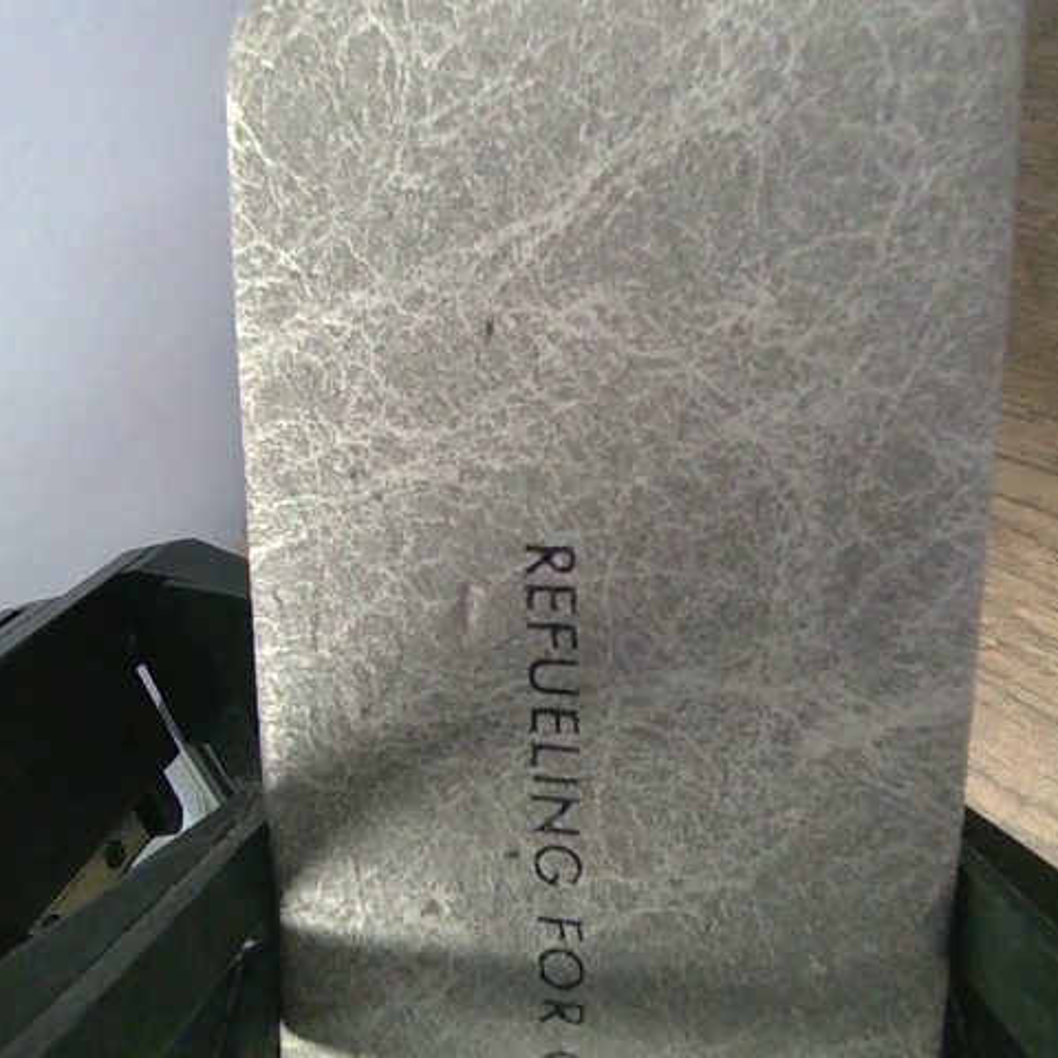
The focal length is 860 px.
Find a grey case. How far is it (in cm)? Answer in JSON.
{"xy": [620, 292], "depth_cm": 6.8}
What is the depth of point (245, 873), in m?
0.07
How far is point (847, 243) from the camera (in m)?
0.07
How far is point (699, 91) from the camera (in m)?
0.07
